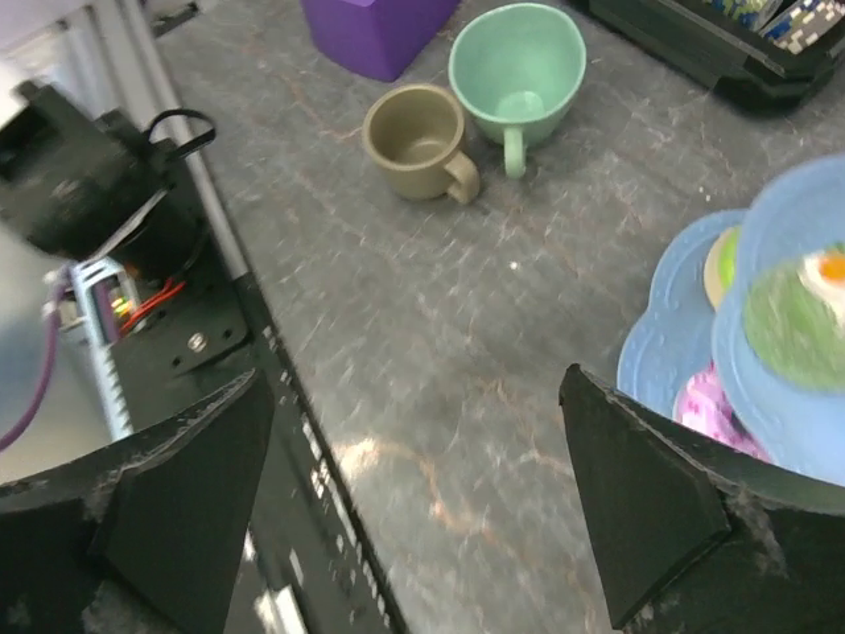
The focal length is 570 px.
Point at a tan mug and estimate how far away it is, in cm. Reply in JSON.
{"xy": [415, 126], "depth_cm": 40.2}
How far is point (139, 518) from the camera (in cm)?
7.8
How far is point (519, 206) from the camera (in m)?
0.391
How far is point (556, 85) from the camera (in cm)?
39.2
